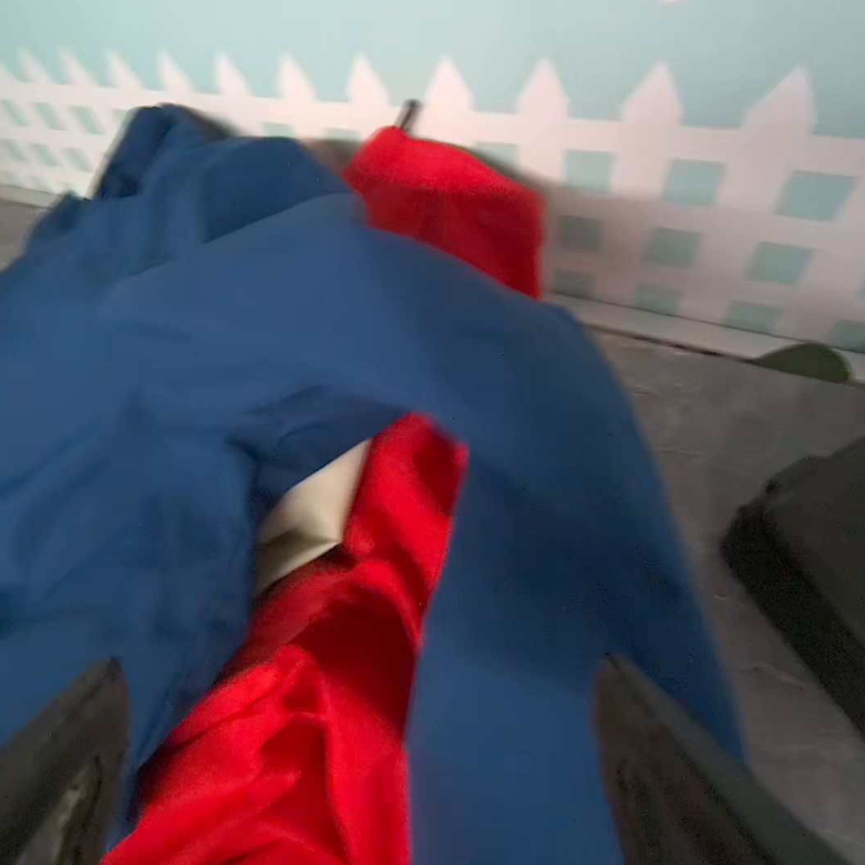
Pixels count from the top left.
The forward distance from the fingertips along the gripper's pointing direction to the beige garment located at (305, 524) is 15.7 cm.
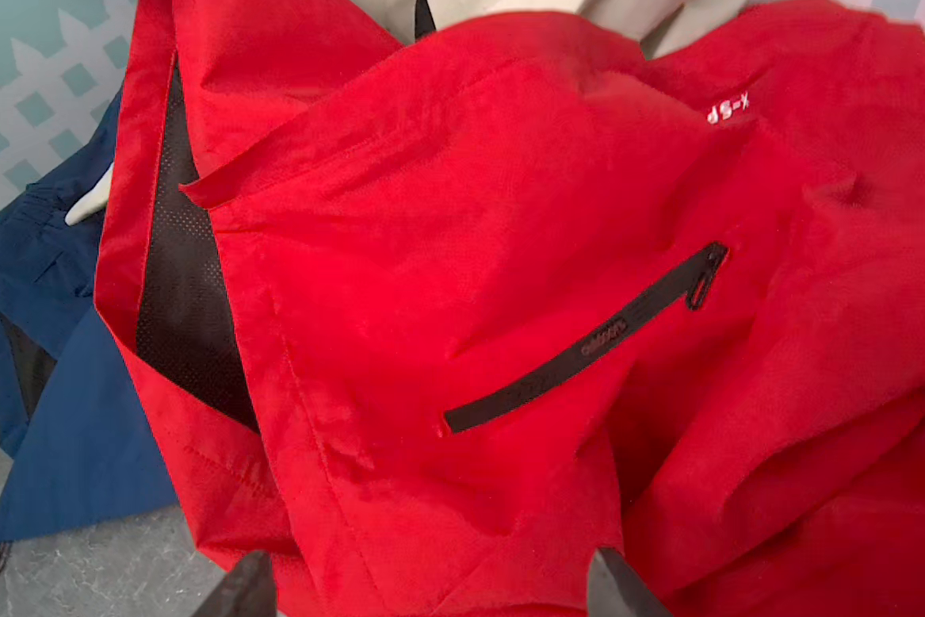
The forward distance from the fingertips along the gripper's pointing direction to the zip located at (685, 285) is 20.7 cm.
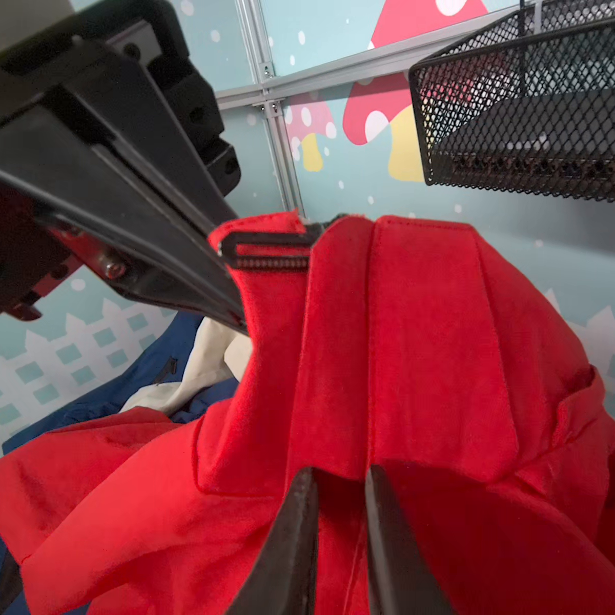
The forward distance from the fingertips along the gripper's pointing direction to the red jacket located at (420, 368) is 2.4 cm.
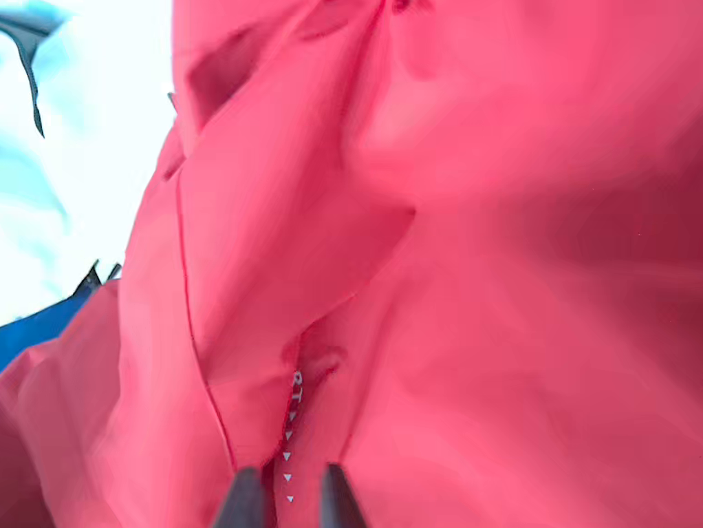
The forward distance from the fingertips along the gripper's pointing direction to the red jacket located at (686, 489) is 2.0 cm.
